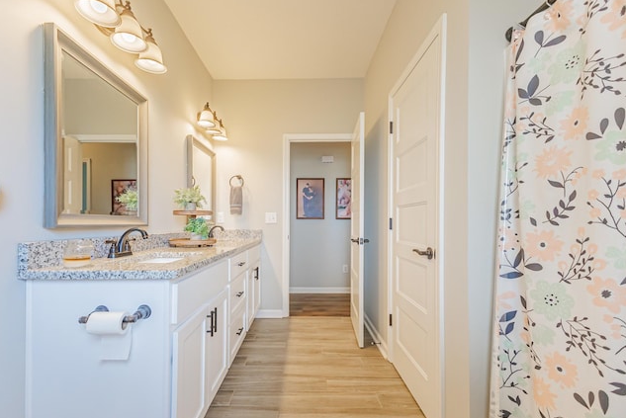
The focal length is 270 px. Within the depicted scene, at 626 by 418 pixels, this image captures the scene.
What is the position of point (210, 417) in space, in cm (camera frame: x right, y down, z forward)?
(-57, 116, 149)

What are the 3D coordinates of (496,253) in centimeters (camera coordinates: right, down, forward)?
(72, 17, 105)

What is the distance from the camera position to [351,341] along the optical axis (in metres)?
2.42

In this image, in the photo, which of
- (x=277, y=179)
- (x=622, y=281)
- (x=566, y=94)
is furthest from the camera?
(x=277, y=179)

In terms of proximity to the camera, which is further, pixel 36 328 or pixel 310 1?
pixel 310 1

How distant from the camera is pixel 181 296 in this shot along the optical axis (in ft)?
3.54

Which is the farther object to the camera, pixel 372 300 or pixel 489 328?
pixel 372 300

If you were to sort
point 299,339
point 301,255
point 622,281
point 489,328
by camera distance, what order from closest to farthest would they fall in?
1. point 622,281
2. point 489,328
3. point 299,339
4. point 301,255

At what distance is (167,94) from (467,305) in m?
2.38

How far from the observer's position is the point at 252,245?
2.55m

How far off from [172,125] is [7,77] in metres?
1.22

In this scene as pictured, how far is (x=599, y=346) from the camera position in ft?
2.45

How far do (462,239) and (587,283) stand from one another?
408 mm

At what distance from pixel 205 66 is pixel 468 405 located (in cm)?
341

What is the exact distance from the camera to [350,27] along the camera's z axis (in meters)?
2.28

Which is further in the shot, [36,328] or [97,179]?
[97,179]

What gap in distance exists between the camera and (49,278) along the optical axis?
0.98 meters

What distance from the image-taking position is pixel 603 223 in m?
0.75

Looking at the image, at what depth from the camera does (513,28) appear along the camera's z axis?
3.42 feet

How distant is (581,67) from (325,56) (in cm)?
228

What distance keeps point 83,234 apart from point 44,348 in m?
0.49

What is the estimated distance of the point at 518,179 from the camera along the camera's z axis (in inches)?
38.8

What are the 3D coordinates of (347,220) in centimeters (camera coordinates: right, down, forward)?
(54, 18, 419)
